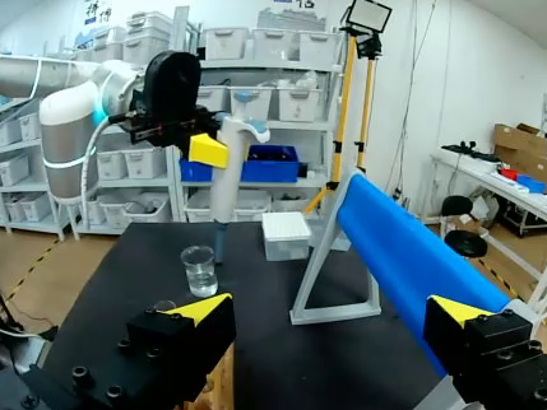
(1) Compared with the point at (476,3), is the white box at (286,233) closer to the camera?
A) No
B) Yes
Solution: B
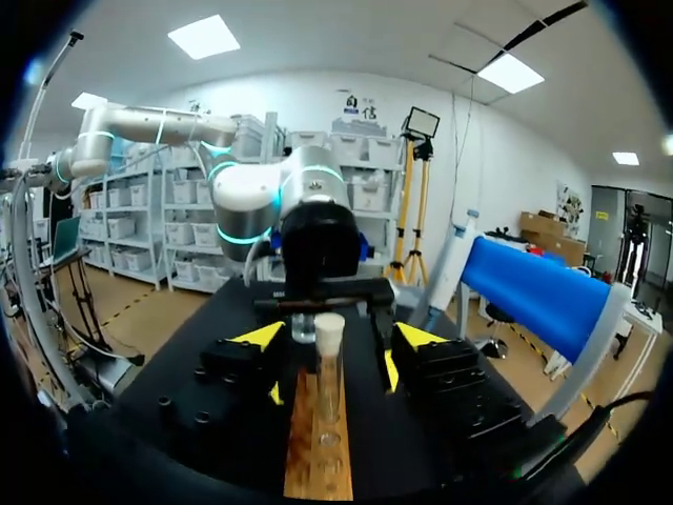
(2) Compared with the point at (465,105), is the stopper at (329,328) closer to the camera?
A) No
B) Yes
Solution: B
